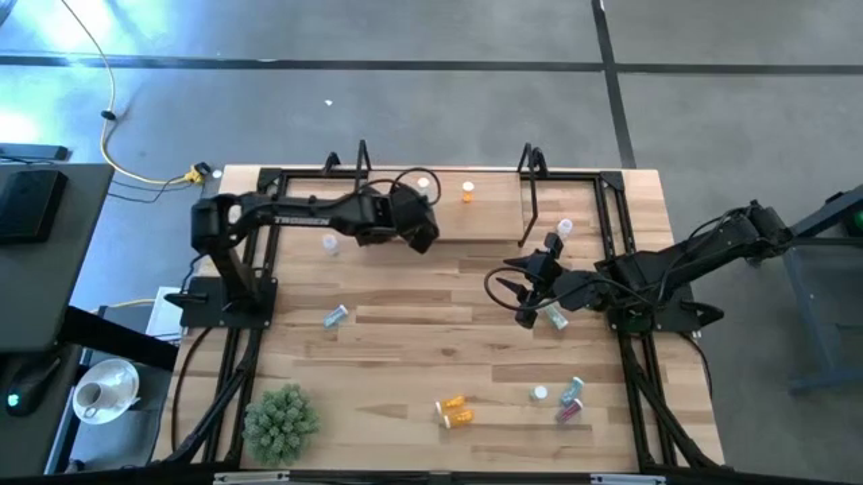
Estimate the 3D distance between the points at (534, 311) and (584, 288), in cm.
13.2
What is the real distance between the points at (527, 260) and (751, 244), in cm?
35.2
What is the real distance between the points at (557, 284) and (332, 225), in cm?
41.1
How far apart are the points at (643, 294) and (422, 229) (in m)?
0.44
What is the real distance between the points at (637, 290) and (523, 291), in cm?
19.3
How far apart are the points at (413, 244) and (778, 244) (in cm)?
65.1
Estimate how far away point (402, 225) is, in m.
0.81
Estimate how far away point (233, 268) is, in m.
0.82
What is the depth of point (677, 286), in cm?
85.2
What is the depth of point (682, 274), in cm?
84.0
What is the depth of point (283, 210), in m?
0.70
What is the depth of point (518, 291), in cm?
79.0
